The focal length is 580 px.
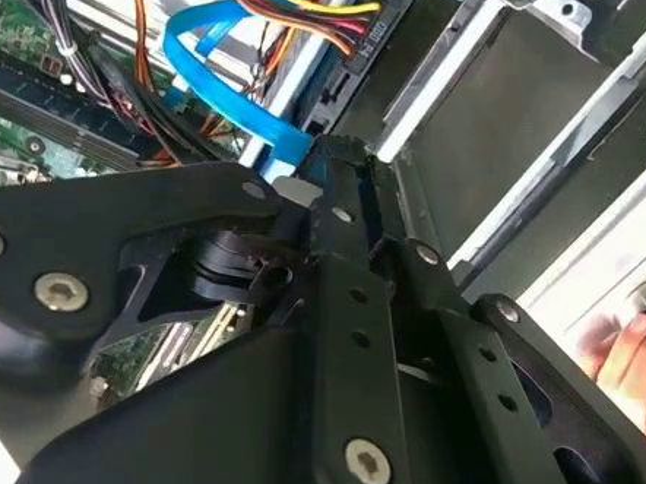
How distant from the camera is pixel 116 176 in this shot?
93mm

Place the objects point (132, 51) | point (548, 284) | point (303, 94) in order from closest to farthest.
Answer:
1. point (303, 94)
2. point (132, 51)
3. point (548, 284)

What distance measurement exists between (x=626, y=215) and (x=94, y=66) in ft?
1.13

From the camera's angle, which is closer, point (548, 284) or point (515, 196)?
point (515, 196)

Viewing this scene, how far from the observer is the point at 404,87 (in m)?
0.18

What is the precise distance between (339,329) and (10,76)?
294mm

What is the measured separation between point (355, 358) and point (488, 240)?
132mm

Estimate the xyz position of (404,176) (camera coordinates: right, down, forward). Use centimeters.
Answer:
(4.6, -3.8, 33.1)

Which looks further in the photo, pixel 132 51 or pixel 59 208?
pixel 132 51

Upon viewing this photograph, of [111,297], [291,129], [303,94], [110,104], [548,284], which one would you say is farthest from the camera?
[548,284]

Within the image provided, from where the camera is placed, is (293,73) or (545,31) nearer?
(293,73)

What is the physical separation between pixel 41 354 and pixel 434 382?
2.27 inches

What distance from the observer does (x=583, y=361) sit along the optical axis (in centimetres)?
45.4

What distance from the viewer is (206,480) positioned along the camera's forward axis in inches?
2.41

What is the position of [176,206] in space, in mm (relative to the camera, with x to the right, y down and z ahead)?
(-24, -6, 94)

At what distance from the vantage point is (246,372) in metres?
0.08

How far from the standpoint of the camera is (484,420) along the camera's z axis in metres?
0.08

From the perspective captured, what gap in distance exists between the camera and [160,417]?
0.214 ft

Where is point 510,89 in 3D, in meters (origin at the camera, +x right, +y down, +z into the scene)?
(0.084, -0.068, 0.257)

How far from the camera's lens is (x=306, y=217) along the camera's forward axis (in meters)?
0.12

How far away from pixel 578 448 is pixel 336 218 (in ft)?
0.19

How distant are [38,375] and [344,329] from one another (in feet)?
0.13

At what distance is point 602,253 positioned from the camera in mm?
414
